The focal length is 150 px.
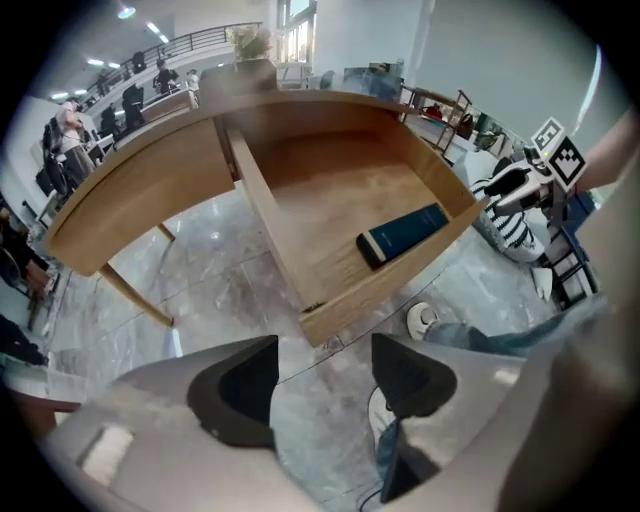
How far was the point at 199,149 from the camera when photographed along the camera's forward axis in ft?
0.454

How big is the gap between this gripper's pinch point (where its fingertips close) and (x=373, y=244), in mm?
105

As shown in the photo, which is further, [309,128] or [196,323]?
[196,323]

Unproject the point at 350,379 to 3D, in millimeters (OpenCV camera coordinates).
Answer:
(68, 305, 325)

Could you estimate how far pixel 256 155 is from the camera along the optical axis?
205 millimetres

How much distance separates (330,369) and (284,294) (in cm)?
24.6

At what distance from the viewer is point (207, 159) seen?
15.5 cm

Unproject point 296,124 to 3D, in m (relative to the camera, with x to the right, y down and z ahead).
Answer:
(-0.049, -0.242, 0.211)

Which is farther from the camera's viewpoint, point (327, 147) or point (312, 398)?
point (312, 398)

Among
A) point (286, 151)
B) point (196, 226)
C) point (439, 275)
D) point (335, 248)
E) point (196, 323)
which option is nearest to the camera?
point (335, 248)

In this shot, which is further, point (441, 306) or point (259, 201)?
point (441, 306)

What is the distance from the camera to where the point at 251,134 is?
0.190m

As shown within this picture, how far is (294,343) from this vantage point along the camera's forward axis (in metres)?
0.369

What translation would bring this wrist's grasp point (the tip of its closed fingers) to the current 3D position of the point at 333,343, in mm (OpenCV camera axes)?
(17, 168, 264)

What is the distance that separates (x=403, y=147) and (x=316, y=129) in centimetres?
18.8

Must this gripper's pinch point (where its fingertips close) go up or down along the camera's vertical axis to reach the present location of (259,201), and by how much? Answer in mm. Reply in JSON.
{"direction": "up", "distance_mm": 101}

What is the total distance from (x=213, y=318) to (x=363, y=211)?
1.641ft

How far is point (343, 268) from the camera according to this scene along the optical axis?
0.173 m

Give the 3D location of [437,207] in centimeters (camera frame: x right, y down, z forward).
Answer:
(19.4, -9.1, 21.4)

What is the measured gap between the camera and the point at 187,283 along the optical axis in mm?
437

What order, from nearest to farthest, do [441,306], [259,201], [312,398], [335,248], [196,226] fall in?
1. [259,201]
2. [335,248]
3. [312,398]
4. [441,306]
5. [196,226]

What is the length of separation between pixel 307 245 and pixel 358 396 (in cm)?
40.0

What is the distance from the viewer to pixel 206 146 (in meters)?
0.141

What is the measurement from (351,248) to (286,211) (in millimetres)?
95

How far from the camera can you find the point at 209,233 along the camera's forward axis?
1.834ft

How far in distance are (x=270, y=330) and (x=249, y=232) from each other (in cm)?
39.1

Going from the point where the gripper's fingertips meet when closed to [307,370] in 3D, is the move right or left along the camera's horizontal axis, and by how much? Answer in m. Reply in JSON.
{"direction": "left", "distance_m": 0.050}
